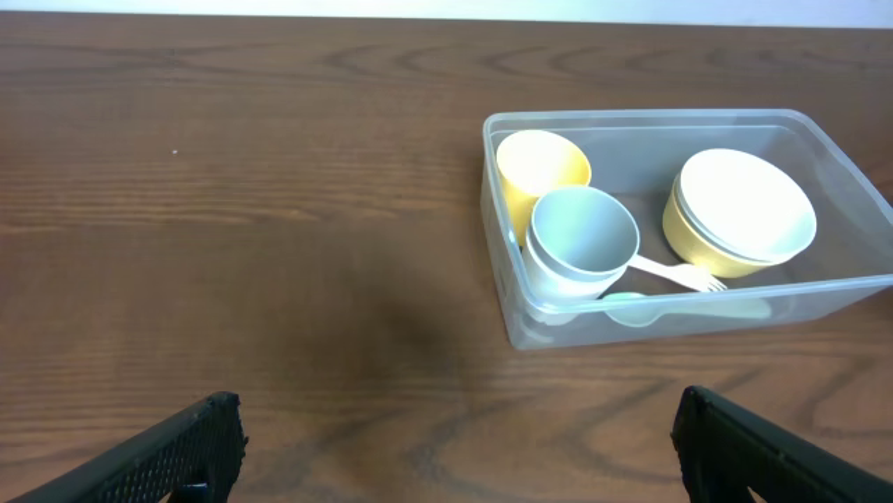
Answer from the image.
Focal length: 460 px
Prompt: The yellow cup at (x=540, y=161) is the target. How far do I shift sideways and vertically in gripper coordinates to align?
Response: 8.0cm right; 3.2cm down

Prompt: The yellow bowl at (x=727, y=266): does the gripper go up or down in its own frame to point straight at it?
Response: down

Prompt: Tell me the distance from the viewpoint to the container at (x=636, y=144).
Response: 42.5cm

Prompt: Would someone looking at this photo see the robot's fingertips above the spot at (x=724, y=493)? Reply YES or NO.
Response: YES

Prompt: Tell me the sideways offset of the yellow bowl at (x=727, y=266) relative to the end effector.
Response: 24.3cm right

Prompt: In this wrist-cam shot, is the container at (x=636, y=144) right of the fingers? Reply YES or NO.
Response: YES

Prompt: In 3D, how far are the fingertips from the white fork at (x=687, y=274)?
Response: 38.6cm

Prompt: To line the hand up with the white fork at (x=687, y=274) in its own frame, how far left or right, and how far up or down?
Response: 21.8cm right; 12.8cm down

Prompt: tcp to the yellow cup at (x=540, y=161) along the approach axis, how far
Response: 32.2cm

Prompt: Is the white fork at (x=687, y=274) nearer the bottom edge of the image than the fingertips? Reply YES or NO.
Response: NO

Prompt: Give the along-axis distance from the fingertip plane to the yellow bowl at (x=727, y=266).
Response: 27.8cm

